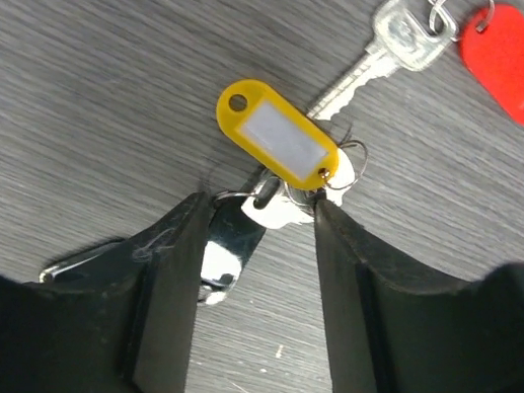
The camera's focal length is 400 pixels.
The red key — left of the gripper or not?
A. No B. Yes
A
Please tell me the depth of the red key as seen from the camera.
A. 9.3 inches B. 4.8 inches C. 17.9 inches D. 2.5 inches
B
